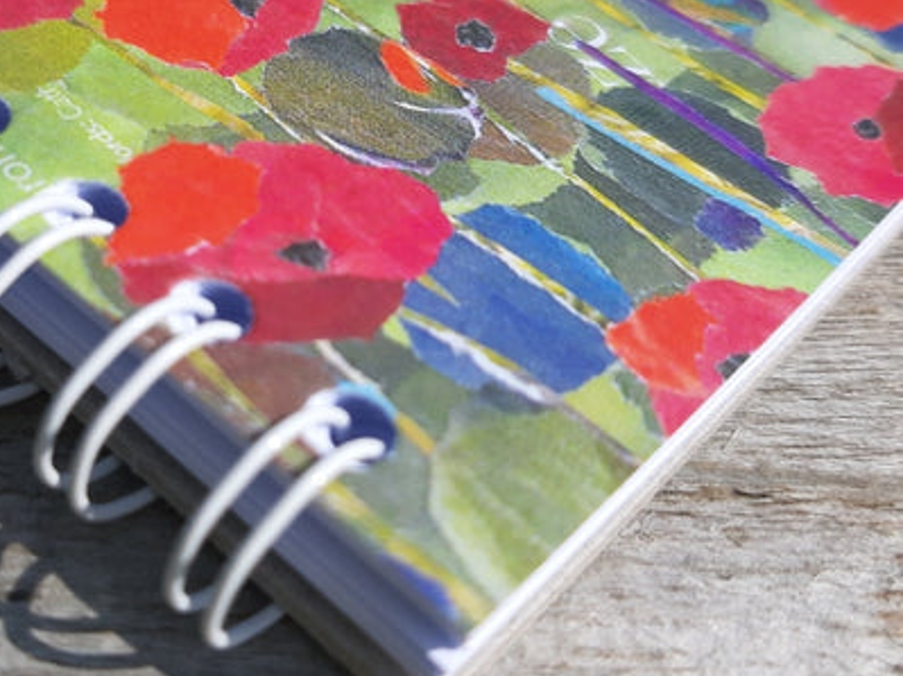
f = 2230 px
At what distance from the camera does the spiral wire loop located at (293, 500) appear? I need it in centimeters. ~10.8 cm.
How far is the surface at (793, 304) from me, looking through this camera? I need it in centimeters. ~12.6 cm.
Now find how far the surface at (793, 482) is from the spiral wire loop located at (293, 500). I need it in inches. ~1.2 in.
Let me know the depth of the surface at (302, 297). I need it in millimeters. ~119 mm.
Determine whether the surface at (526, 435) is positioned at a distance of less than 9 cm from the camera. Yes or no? No.
